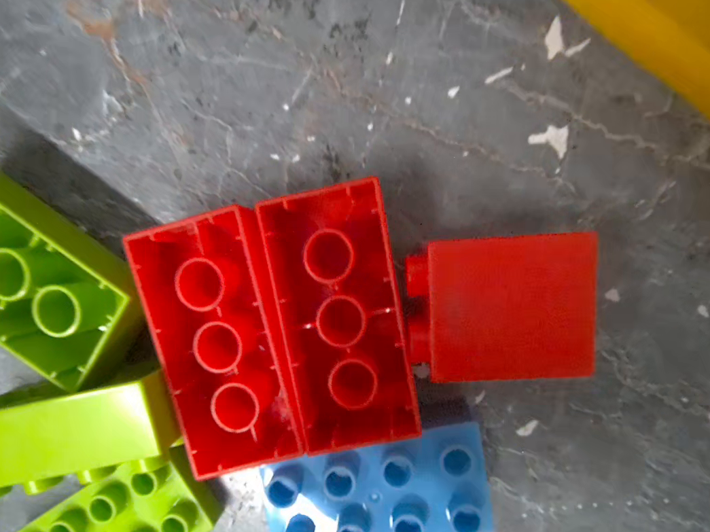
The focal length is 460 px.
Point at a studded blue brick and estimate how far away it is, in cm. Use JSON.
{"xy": [388, 497], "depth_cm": 12.8}
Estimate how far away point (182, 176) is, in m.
0.136
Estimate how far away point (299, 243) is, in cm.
12.0
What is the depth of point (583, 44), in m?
0.125
